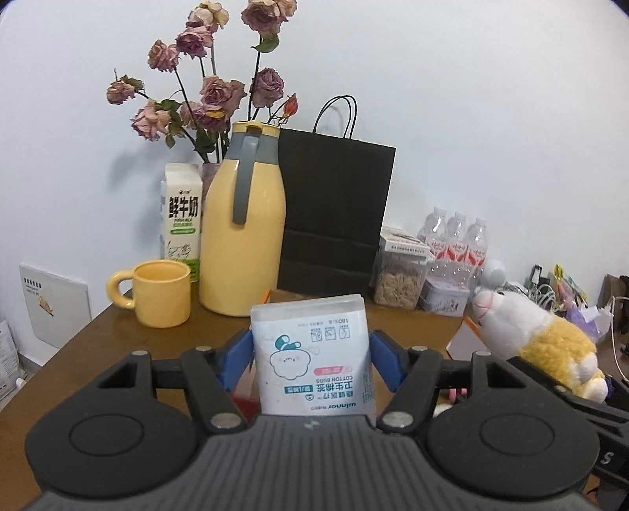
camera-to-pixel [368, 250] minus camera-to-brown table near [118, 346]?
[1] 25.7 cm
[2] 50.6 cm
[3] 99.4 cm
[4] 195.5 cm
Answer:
[1] 25.7 cm
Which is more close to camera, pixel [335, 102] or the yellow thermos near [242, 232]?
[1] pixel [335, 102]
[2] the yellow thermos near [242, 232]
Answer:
[2] the yellow thermos near [242, 232]
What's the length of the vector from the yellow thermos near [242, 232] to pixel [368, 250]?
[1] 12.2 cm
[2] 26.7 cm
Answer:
[2] 26.7 cm
